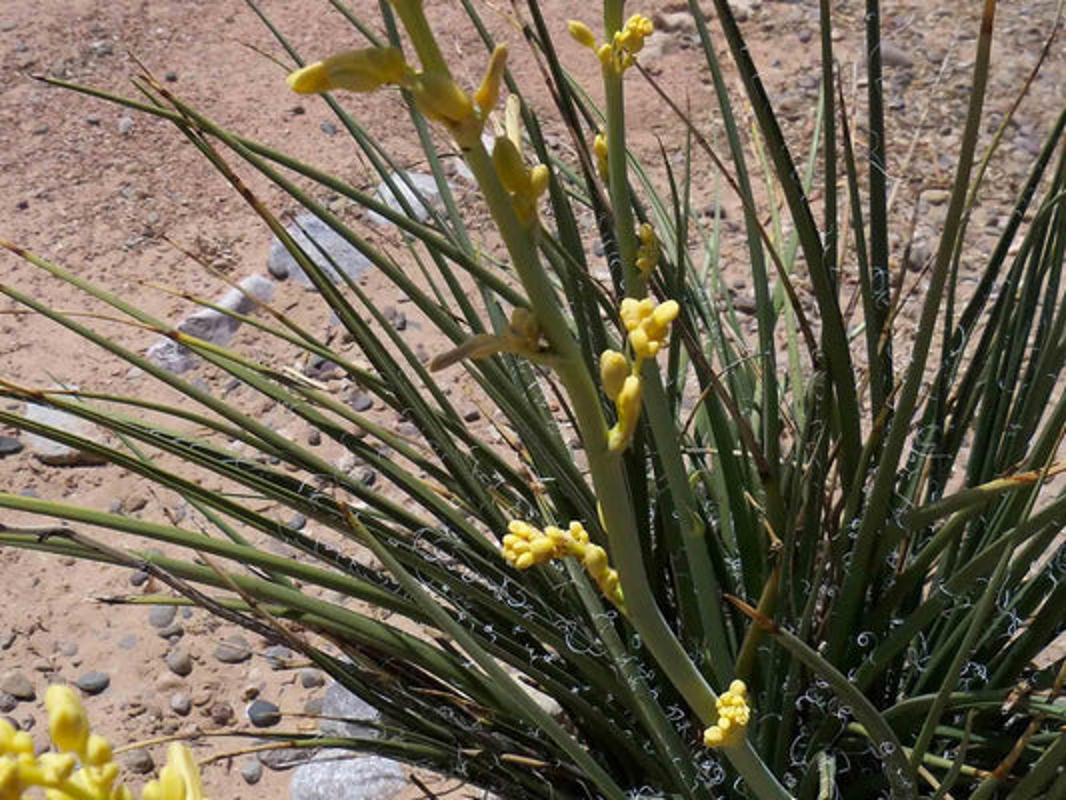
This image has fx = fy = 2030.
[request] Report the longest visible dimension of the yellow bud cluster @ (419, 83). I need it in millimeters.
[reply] 62 millimeters
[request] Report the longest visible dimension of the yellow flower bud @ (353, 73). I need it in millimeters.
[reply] 37 millimeters
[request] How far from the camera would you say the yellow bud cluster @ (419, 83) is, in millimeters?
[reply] 607 millimeters
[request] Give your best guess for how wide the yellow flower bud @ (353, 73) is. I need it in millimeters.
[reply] 12 millimeters
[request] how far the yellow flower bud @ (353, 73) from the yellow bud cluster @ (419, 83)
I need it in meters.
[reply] 0.022 meters
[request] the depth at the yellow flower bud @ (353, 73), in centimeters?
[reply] 61.4 centimeters
